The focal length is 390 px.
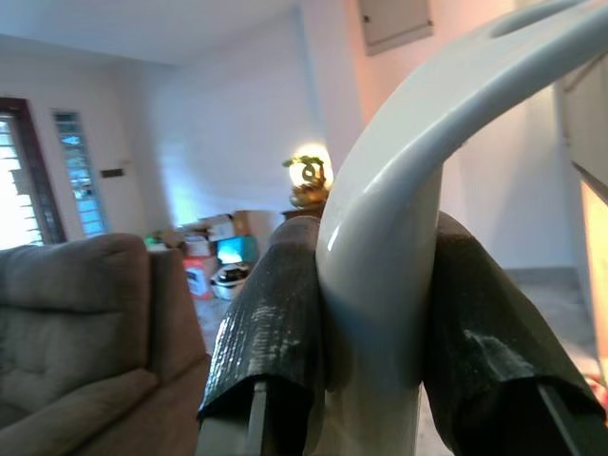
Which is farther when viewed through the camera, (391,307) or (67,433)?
(67,433)

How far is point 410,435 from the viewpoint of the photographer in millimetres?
113

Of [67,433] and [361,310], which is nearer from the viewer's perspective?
[361,310]

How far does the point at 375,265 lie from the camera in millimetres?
61

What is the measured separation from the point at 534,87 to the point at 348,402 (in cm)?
6.6

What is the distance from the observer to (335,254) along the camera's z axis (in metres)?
0.063

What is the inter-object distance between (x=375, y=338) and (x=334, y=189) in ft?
0.090

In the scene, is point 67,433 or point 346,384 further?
point 67,433

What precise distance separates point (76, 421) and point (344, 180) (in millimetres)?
1050

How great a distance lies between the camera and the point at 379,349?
2.67 inches

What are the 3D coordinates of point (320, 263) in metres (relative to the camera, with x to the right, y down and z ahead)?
(0.003, 0.007, 0.067)

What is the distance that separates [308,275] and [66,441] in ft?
3.420

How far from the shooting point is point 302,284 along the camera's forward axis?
66 mm

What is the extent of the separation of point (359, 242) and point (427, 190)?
0.042ft

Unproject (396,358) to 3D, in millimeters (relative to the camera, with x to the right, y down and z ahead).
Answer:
(17, 25, 69)

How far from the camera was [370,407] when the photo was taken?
0.076 meters

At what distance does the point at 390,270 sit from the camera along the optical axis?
0.061 meters

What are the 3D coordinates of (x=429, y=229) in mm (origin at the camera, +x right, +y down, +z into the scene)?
(20, 1, 61)

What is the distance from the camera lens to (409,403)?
0.256ft

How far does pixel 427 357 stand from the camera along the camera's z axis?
0.218ft
